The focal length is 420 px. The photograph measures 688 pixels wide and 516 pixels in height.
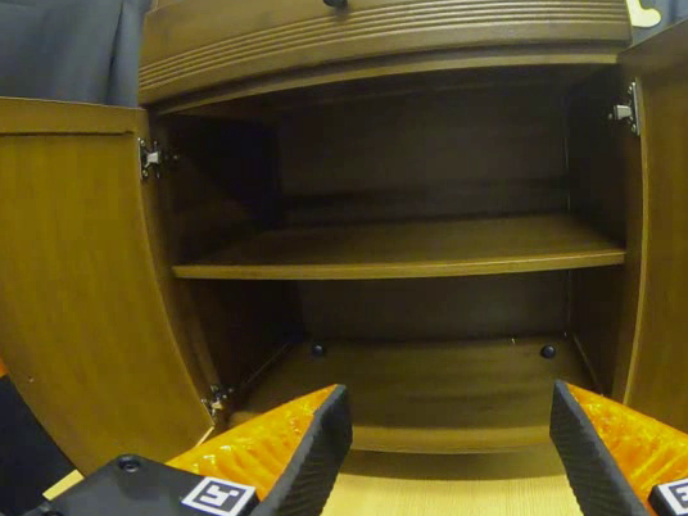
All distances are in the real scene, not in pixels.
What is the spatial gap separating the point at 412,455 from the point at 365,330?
1.170 ft

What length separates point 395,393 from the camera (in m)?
0.660

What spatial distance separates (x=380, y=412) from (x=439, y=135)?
1.787ft

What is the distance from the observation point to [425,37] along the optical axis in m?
0.320

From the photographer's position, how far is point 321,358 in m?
0.827

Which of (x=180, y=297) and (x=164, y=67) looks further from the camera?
(x=180, y=297)

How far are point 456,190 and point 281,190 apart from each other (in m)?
0.355

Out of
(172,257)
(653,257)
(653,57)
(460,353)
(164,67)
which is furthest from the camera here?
(460,353)

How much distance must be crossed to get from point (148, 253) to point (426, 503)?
51.3 cm

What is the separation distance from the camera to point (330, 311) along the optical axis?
3.009 feet

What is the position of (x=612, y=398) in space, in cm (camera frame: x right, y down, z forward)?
(30.1, 20.1, 38.8)

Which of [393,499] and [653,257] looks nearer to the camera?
[653,257]

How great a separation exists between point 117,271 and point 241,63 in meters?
0.286

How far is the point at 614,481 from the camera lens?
71 mm

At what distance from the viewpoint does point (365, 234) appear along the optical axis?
1.978 feet

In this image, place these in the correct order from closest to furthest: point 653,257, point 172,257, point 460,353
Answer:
point 653,257, point 172,257, point 460,353

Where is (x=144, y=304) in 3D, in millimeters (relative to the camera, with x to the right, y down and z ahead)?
(-245, 68, 459)

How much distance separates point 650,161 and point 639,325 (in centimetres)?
18.2

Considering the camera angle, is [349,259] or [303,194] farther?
[303,194]

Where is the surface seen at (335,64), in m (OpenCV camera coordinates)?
(-0.017, -0.208, 0.361)

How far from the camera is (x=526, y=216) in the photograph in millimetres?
608

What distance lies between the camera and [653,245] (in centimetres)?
28.2

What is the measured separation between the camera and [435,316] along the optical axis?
82.8 centimetres
